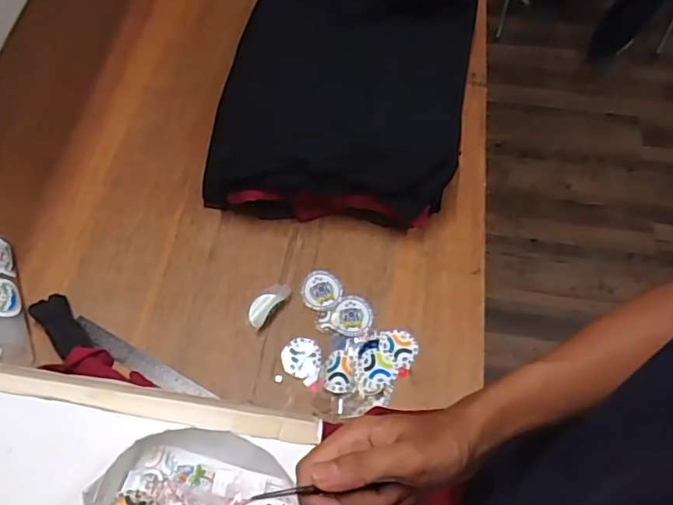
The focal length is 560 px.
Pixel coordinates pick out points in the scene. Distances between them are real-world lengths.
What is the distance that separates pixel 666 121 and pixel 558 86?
40.9 cm

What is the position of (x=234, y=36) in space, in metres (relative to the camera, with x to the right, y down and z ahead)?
(-0.191, -0.398, 1.063)

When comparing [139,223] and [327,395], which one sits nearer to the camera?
[327,395]

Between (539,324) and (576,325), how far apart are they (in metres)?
0.114

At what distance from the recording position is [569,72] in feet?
7.114

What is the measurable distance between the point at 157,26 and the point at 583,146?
1532mm

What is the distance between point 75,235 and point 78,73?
0.351m

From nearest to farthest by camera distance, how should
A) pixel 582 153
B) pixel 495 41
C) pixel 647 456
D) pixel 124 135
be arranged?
pixel 647 456 < pixel 124 135 < pixel 582 153 < pixel 495 41

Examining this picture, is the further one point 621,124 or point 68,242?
point 621,124

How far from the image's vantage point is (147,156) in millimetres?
918

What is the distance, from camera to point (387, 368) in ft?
2.489

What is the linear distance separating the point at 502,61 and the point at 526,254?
0.781 m

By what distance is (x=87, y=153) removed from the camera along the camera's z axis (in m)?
0.927

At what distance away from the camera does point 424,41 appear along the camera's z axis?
1.048 meters

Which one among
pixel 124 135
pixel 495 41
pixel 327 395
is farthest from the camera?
pixel 495 41

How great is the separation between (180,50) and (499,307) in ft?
3.716

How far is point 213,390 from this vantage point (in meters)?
0.740

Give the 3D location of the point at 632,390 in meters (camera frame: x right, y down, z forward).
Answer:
(0.205, 0.097, 0.388)

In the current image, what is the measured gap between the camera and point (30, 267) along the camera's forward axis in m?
0.817

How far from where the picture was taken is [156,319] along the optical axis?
787 millimetres

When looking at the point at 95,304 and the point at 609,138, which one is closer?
the point at 95,304

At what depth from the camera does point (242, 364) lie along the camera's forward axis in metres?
0.762

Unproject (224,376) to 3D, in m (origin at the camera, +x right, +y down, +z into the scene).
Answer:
(-0.154, 0.170, 0.753)
